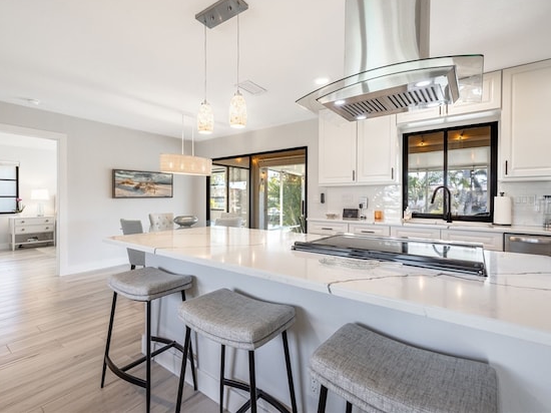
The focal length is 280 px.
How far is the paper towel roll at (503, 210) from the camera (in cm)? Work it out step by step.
Opposite edges: (503, 196), (502, 225)
Physical size ≈ 29.6 cm
Size in the image = √((503 − 502)² + (225 − 196)²) = 29 px
Distance = focal length × physical size ÷ size in the image = 280 × 29.6 ÷ 29 = 285.8 cm
